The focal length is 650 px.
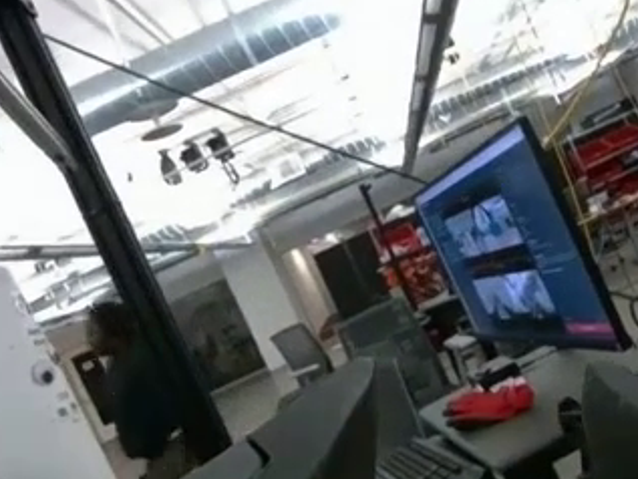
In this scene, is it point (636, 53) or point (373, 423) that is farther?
point (636, 53)

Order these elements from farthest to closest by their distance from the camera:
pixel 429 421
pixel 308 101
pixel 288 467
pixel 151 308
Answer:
pixel 308 101 → pixel 429 421 → pixel 151 308 → pixel 288 467

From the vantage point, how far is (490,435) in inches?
51.03

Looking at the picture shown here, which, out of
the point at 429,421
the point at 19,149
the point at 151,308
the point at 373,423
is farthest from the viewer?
the point at 19,149

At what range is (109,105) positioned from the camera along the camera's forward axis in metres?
3.959

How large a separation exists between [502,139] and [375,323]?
2486 millimetres

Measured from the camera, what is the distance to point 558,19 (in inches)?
204.45

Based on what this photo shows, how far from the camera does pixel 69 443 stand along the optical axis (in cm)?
458.9

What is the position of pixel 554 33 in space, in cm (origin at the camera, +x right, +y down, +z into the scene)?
(193.3, -169.6, 521.6)

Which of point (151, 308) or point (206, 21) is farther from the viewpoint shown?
point (206, 21)

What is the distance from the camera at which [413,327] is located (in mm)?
3516

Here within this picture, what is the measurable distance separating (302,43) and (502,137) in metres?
2.921

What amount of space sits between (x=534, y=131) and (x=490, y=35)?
4.592 metres

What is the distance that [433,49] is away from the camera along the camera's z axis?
3740 millimetres

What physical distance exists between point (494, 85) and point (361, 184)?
4.580 feet

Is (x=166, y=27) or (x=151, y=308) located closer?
(x=151, y=308)

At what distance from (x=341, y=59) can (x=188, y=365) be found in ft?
15.164

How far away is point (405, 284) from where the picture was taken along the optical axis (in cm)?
553.9

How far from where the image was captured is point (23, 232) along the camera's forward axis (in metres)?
4.734

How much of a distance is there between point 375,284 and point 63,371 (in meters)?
2.452

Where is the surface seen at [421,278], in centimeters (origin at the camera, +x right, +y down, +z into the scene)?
(89.3, 34.0, 556.5)

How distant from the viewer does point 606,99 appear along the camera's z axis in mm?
5637

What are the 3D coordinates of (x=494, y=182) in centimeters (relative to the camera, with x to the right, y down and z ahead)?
(32.9, -10.8, 119.9)
